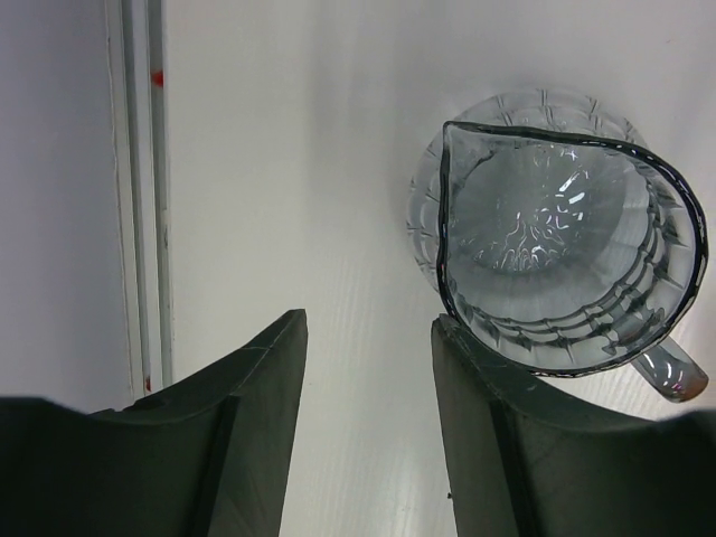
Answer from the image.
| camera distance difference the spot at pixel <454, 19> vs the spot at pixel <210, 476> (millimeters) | 133 |
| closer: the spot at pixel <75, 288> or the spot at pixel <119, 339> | spot at pixel <75, 288> |
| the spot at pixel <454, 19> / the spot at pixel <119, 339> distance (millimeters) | 321 |
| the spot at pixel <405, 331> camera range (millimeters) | 251 |
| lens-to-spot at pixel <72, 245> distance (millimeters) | 282 |
